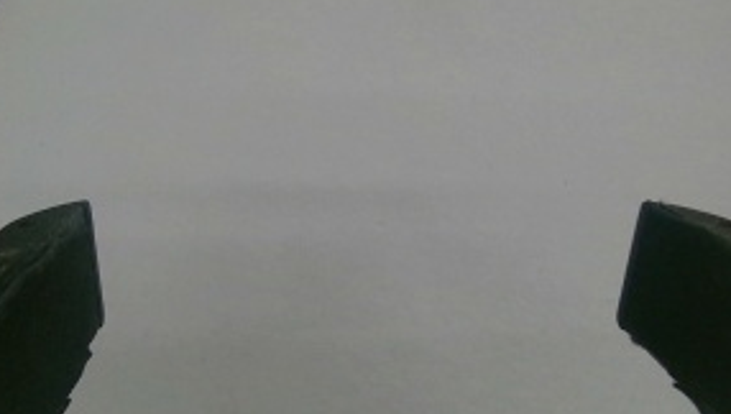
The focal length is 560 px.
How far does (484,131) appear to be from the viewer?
9.45 inches

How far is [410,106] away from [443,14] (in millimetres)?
76

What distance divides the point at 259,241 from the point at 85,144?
84mm

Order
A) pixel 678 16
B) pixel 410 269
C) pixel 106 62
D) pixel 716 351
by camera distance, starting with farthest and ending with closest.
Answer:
pixel 678 16 > pixel 106 62 > pixel 410 269 > pixel 716 351

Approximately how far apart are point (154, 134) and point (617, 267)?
17.9 cm

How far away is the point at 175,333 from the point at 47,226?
95 millimetres

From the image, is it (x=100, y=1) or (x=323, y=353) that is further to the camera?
(x=100, y=1)

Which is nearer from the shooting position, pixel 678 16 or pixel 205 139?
pixel 205 139

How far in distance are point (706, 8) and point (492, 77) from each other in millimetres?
145

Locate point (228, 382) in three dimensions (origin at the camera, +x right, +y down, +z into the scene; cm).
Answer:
(-4.0, 5.1, 15.8)

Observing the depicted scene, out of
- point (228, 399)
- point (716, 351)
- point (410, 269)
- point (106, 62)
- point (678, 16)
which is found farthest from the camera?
point (678, 16)

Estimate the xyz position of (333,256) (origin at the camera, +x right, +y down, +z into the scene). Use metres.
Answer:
(-0.011, 0.017, 0.190)

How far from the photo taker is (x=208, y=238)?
18.8 centimetres

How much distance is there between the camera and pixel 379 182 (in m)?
0.21

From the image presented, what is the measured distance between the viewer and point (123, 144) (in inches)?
8.27

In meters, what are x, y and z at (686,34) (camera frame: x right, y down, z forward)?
(0.162, -0.088, 0.303)

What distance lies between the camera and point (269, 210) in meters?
0.20

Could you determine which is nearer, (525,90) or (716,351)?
(716,351)

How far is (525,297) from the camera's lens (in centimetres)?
19.1

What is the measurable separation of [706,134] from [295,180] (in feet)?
0.59

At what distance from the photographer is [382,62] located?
0.857 ft

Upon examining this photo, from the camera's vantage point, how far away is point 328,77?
250mm

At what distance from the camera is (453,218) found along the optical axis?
8.19 inches
